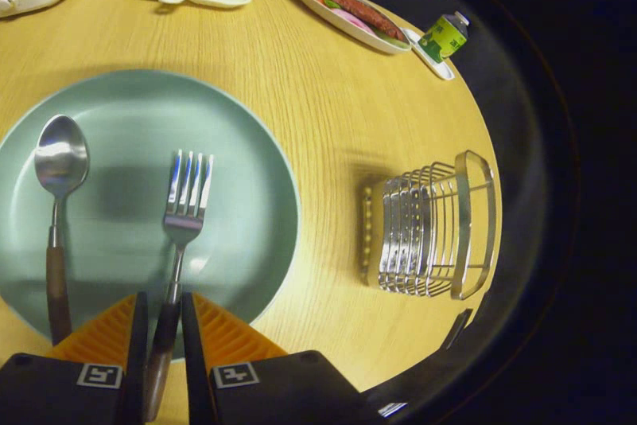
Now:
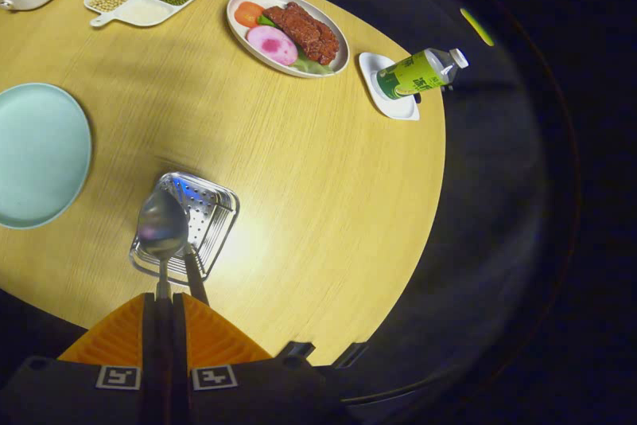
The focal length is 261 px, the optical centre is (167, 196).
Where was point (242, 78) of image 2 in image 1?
[360, 58]
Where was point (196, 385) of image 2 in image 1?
on the gripper
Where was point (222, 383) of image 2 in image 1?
on the gripper
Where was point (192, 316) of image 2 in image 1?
on the gripper
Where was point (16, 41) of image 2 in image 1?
[32, 46]
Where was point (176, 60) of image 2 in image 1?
[292, 40]
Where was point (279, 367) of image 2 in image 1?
on the gripper
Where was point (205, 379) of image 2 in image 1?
on the gripper
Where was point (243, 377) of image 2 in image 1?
on the gripper
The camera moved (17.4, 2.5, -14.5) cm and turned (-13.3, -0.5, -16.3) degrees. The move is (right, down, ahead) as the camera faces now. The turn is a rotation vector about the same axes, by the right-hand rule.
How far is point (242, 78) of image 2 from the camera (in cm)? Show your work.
Match in image 1: (360, 58)
Lens distortion: too large to triangulate
Estimated depth ≈ 29.8 cm
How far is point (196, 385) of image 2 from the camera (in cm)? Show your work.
Match in image 1: it moves with the camera, so can't triangulate
Estimated depth ≈ 5.7 cm
